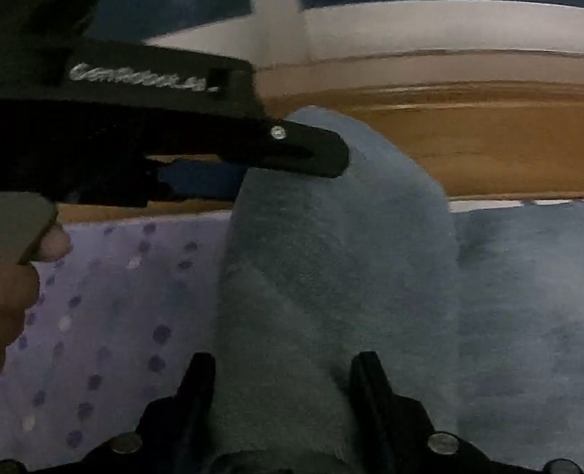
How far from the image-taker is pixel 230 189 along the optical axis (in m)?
0.164

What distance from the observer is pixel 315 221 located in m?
0.156

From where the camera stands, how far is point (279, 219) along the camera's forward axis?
15.2cm

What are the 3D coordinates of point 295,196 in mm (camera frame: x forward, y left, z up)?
(156, -1, 15)

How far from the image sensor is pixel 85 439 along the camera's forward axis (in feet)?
0.723

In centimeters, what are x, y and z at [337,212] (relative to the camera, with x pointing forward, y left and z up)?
(16.1, -1.7, 0.9)

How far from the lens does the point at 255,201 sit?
15.5 cm

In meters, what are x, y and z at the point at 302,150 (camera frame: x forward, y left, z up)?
(0.143, -0.004, 0.030)

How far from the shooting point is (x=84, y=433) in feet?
0.734

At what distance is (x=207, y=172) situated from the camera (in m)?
0.159

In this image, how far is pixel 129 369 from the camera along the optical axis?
25.1 centimetres

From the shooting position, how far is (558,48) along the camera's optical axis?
36.2 centimetres
